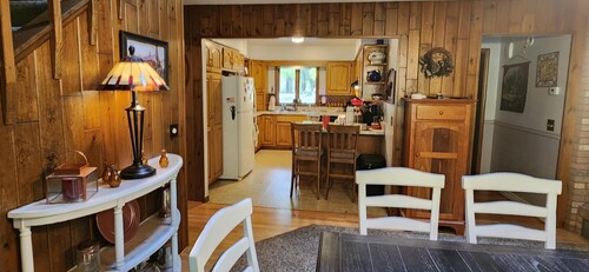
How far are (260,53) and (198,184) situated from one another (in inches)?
178

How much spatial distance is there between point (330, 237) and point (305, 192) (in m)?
3.12

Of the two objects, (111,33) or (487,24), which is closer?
(111,33)

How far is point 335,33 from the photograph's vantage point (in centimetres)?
371

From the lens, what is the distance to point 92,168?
1.55 meters

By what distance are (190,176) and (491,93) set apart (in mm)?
4311

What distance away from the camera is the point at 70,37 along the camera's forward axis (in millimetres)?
1624

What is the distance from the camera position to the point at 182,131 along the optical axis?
282 centimetres

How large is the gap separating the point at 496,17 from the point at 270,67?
532cm

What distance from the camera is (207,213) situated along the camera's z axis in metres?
3.81

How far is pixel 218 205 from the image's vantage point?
405cm

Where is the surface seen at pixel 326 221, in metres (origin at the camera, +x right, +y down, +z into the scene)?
(0.34, 0.91, 3.64)

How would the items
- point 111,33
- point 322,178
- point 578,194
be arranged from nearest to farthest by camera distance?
point 111,33 < point 578,194 < point 322,178

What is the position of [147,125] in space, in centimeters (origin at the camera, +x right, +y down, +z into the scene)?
(-103, -7, 234)

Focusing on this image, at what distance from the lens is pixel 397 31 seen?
365cm

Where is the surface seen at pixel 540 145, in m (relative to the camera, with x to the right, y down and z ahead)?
(2.74, 0.10, 3.92)

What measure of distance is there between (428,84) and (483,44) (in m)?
1.86

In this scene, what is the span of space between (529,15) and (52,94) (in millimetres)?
4075

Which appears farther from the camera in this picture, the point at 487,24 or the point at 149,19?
the point at 487,24

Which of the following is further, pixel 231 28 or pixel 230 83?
pixel 230 83

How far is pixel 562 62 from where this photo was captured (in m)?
3.57

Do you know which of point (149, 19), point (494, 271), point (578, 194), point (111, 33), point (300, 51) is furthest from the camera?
point (300, 51)

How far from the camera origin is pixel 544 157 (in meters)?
3.83
